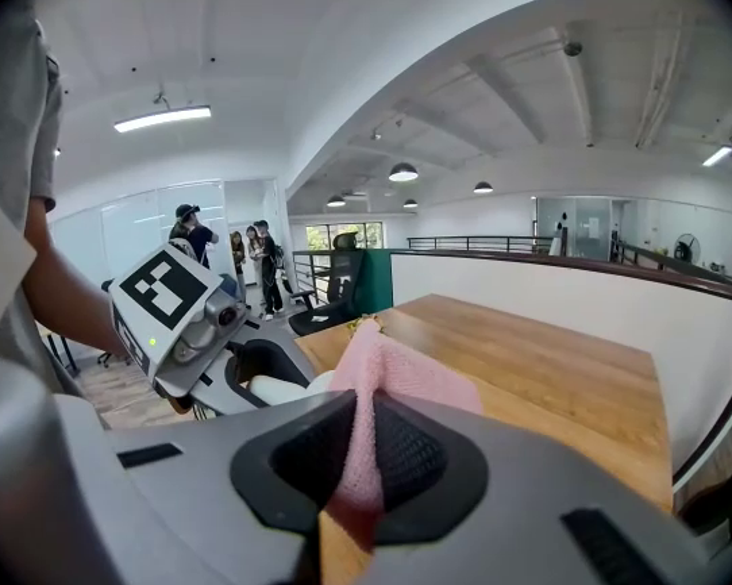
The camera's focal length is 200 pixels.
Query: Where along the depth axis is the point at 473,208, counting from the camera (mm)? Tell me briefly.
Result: The distance from the camera to the point at 473,208 is 5259 mm.
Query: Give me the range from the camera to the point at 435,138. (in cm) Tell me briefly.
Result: The range from the camera to the point at 435,138 is 384.5 cm.
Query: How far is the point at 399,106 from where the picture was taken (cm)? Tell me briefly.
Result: The point at 399,106 has a depth from the camera of 273.4 cm.
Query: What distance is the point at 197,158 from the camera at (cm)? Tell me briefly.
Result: The point at 197,158 appears at a camera distance of 221.5 cm.
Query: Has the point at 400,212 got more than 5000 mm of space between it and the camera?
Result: yes
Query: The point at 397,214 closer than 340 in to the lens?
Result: yes
